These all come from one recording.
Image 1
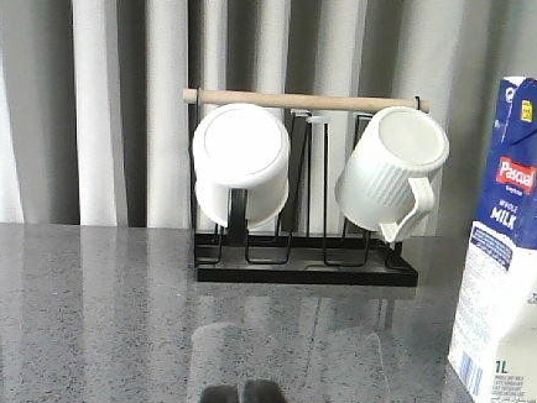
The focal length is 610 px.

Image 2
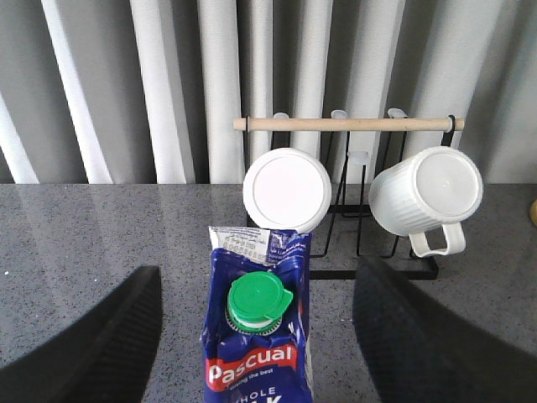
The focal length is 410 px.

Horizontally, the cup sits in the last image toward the right.
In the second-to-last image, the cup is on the right.
